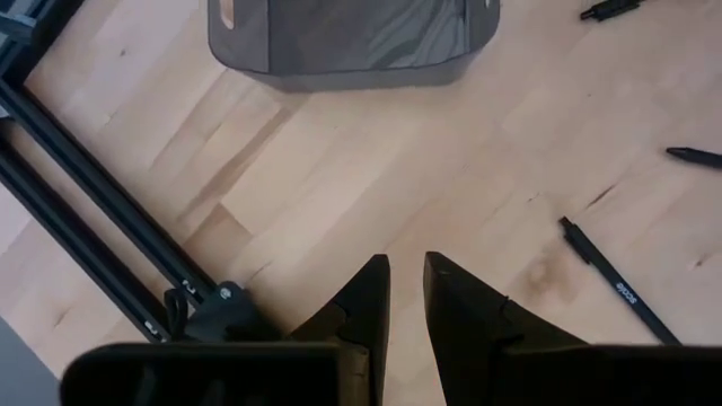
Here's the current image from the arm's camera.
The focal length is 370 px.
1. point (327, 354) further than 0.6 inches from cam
yes
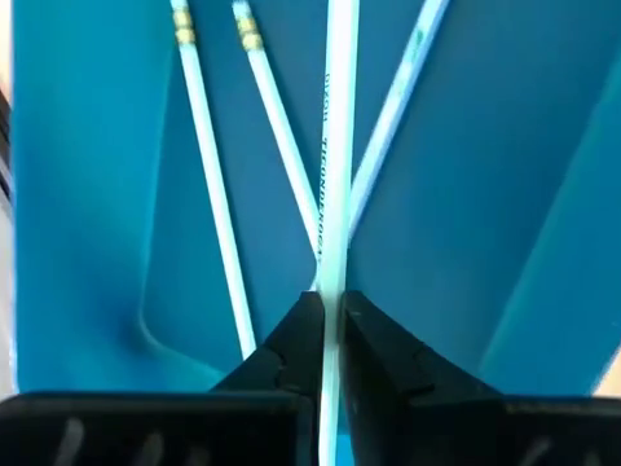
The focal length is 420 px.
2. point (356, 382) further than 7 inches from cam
no
